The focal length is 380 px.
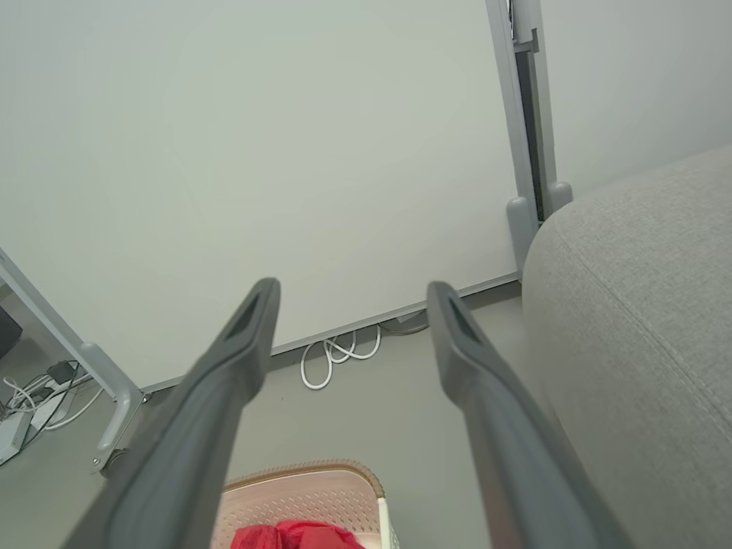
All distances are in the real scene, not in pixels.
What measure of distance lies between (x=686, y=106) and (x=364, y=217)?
23.18 inches

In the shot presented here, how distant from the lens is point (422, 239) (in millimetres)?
725

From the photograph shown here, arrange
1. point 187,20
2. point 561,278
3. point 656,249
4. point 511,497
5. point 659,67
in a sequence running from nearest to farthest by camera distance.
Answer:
point 511,497 < point 656,249 < point 561,278 < point 187,20 < point 659,67

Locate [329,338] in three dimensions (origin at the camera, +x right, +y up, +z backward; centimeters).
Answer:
(-9.2, -15.8, -91.7)

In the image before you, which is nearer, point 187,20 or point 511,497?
point 511,497

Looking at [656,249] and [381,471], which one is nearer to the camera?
[656,249]

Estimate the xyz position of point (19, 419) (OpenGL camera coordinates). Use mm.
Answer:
(-1028, -432, -1029)

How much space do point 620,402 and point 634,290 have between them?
0.09m

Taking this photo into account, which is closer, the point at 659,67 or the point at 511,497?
the point at 511,497

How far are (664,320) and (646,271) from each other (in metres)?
0.05

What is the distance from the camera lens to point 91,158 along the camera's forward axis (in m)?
0.61

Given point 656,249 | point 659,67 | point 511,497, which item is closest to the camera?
point 511,497

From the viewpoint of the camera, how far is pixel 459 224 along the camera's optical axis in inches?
28.08

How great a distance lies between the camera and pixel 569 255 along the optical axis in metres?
0.37

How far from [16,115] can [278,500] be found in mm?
729

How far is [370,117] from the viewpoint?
1.980ft

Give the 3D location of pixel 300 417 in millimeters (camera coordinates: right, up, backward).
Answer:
(-137, -293, -755)

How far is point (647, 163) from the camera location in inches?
26.41

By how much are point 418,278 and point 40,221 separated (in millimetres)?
729

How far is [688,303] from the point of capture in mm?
253

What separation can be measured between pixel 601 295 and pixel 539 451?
30.1 cm

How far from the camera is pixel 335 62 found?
0.56 metres

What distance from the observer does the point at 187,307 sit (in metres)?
0.77
